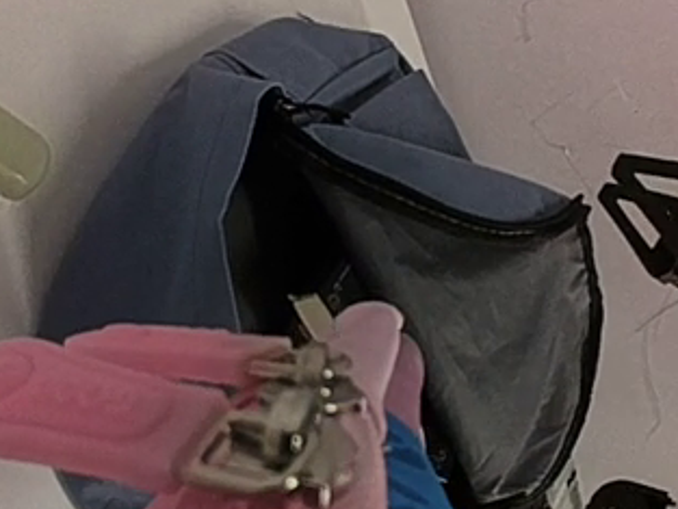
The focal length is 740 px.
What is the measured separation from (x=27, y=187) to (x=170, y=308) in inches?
3.19

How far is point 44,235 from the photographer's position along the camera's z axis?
1.093ft

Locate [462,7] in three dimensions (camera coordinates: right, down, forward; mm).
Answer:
(136, -276, 785)

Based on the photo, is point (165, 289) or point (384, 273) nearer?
point (165, 289)

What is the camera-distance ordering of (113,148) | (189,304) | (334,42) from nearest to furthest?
(189,304) → (113,148) → (334,42)

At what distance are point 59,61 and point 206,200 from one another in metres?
0.141

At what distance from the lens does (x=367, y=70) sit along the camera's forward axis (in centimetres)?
50.5

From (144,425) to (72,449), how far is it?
0.035ft

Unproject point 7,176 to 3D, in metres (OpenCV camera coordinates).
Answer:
(-0.136, -0.035, 0.283)

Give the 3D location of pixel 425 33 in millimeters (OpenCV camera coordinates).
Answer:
(98, -251, 809)

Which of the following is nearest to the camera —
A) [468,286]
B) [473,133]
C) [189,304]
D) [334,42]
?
[189,304]

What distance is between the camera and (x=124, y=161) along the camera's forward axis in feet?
1.187

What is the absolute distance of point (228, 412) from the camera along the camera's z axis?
0.309 feet

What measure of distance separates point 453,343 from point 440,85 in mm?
457

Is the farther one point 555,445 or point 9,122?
point 555,445

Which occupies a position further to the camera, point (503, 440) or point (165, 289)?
point (503, 440)

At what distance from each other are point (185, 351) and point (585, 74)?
0.712 meters

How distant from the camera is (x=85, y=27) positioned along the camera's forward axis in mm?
384

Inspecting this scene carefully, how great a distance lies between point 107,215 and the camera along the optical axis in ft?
1.106

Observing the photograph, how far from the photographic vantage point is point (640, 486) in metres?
0.612

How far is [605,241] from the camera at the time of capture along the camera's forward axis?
0.752 meters

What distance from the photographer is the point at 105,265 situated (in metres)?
0.319

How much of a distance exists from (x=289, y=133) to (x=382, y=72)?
16.2cm
